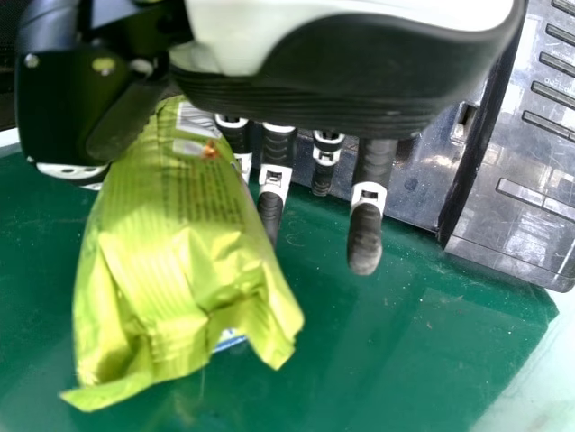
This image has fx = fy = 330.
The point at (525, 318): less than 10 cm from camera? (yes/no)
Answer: no
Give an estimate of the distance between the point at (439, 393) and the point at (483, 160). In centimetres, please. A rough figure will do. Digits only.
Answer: 12
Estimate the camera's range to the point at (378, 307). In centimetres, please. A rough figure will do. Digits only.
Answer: 14
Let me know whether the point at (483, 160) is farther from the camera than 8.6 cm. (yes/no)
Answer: yes
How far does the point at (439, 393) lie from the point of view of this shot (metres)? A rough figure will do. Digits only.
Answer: 0.10
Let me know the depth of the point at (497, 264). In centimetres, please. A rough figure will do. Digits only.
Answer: 17
